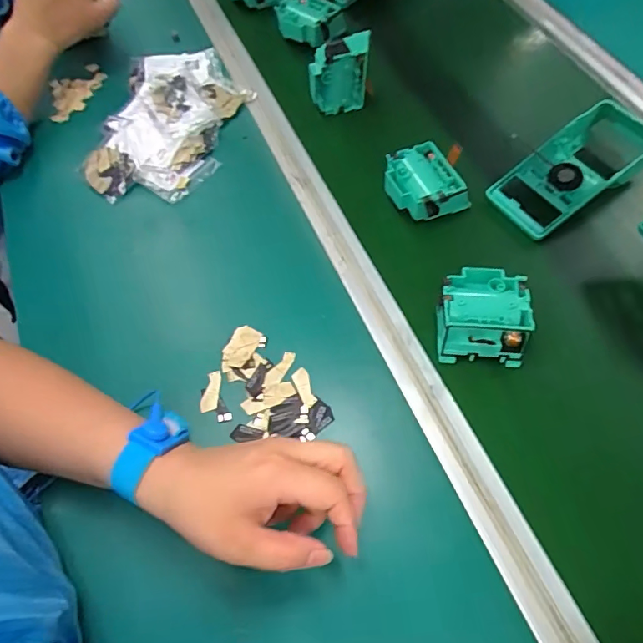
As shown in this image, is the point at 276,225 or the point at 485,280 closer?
the point at 485,280

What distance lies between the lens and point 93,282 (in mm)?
555

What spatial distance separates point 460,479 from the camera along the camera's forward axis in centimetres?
38.4

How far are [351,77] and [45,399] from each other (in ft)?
1.598

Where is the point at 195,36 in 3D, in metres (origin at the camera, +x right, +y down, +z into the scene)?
(-0.238, -0.540, 0.896)

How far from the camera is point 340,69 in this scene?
1.863ft

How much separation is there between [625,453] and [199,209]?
48.2 cm

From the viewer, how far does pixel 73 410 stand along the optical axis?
32.9cm

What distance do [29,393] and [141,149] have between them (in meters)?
0.344

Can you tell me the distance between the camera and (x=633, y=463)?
40.2 cm

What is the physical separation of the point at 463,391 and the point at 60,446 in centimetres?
32.6

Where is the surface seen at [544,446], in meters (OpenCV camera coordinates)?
(0.195, 0.109, 0.413)

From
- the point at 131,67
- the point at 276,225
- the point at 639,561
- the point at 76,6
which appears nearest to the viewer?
the point at 639,561

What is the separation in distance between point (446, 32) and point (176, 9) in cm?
50.8

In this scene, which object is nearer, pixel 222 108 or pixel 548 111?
pixel 222 108

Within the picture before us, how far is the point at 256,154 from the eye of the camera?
57.6cm

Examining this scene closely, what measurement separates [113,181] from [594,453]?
567mm

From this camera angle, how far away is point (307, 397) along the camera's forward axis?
415 mm

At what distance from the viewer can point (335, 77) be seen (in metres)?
0.576

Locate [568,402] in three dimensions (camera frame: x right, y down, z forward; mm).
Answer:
(219, 72, 421)

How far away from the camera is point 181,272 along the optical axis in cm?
52.1

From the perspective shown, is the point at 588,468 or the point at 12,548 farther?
the point at 588,468

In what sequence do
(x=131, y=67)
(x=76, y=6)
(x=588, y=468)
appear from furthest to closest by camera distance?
(x=131, y=67), (x=76, y=6), (x=588, y=468)
